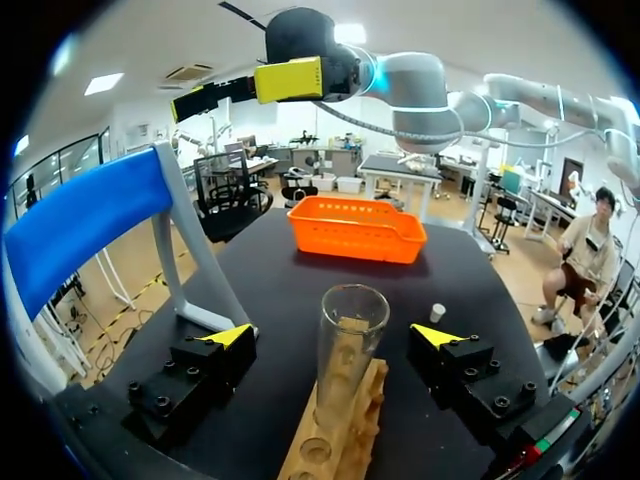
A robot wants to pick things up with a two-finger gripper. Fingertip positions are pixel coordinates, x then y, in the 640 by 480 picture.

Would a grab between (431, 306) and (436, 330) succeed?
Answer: Yes

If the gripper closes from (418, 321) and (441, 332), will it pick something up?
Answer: No

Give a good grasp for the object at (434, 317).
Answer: [[423, 312], [445, 322]]

